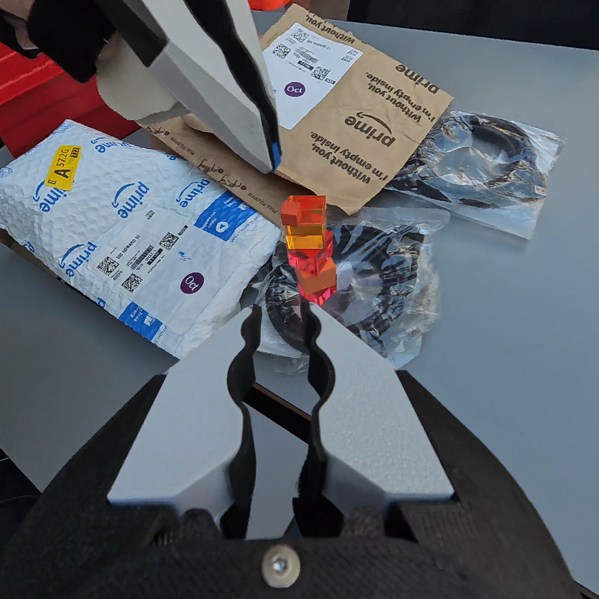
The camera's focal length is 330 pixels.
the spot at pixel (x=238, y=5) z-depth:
6.1 inches
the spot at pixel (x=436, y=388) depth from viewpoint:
10.6 inches
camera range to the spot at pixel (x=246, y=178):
14.7 inches
